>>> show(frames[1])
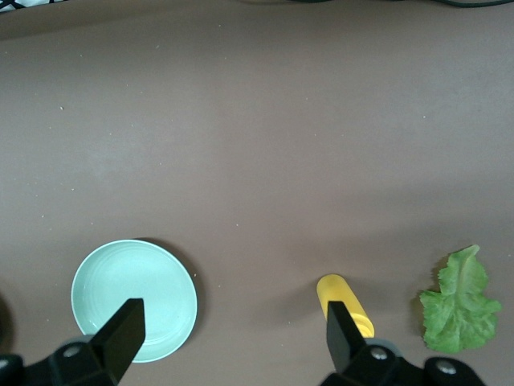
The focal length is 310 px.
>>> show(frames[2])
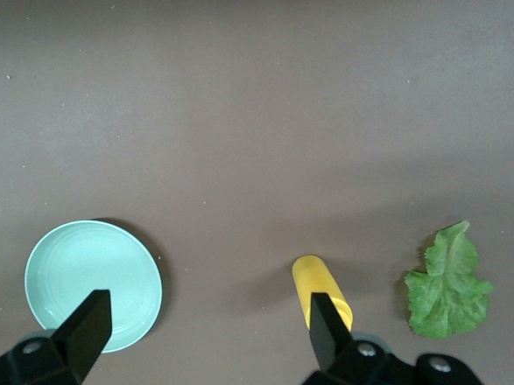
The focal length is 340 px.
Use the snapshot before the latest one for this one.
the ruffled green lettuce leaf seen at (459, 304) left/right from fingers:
31.6 centimetres to the right.
